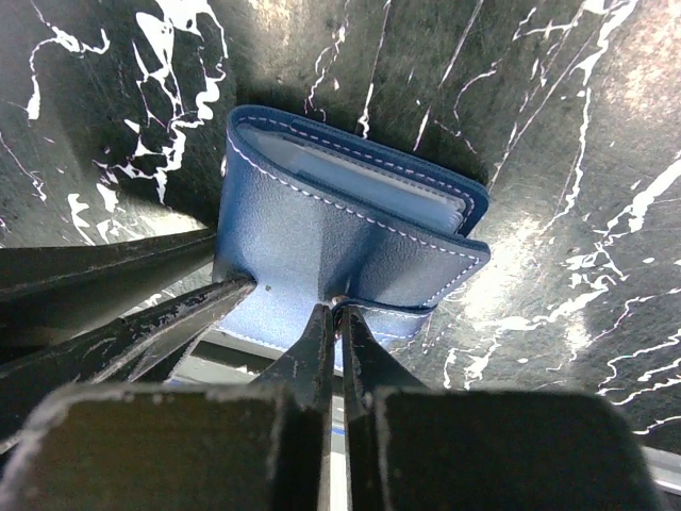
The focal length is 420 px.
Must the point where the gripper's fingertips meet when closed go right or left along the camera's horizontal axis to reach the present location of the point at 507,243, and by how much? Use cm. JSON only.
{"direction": "right", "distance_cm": 5.2}

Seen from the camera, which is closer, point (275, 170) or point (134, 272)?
point (275, 170)

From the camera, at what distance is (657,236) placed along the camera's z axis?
11.5 cm

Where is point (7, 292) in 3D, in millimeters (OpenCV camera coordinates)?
(-85, 8, 104)

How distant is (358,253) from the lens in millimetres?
120

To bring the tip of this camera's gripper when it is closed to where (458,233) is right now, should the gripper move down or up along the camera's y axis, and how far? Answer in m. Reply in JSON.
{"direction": "up", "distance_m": 0.027}

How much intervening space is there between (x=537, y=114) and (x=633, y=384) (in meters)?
0.143

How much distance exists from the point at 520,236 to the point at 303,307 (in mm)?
79

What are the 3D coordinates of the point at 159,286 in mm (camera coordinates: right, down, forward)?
(-64, 9, 142)

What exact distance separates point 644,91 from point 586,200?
31 mm

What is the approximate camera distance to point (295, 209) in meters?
0.111

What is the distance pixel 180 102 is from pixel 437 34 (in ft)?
0.233

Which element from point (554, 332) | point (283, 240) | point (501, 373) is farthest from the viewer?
point (501, 373)

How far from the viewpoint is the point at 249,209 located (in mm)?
118

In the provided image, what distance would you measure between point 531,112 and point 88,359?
5.00 inches

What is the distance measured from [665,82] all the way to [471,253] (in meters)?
0.054

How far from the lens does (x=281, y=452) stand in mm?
38

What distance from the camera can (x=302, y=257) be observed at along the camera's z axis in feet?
0.425

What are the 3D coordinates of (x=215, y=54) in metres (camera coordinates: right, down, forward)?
(-0.032, -0.050, 0.102)

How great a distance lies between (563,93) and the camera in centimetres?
9.1

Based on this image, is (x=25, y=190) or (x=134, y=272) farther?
(x=25, y=190)

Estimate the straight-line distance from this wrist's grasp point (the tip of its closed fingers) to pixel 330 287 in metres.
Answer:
0.014

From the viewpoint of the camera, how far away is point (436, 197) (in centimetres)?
11.3

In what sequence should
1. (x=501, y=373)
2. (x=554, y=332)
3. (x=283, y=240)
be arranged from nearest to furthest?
1. (x=283, y=240)
2. (x=554, y=332)
3. (x=501, y=373)

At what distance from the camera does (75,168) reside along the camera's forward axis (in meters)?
0.146

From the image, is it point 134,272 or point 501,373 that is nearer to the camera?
point 134,272

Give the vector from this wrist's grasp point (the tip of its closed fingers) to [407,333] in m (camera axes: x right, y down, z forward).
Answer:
(0.025, 0.008, 0.004)
